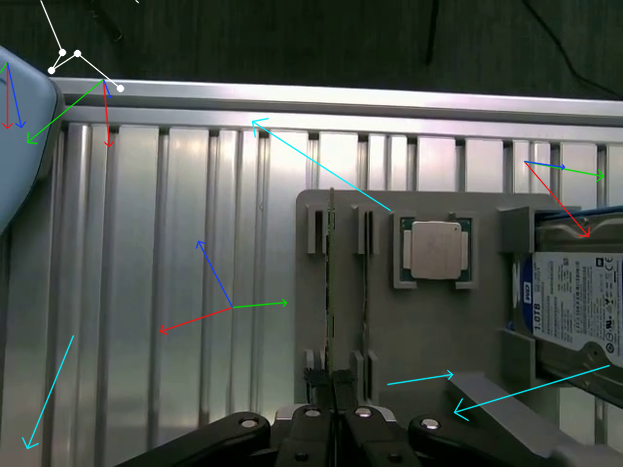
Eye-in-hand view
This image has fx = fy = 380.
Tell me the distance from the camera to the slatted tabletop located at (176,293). roughly 29.8 centimeters
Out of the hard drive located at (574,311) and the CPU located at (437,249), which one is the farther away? the CPU
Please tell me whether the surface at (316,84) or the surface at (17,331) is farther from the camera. the surface at (316,84)
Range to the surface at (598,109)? roughly 31.7 centimeters
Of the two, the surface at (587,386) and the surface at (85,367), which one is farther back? the surface at (85,367)
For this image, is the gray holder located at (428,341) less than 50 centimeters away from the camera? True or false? true
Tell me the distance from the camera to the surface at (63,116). roughly 29.8 centimeters
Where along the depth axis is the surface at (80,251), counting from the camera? roughly 29.7 centimeters
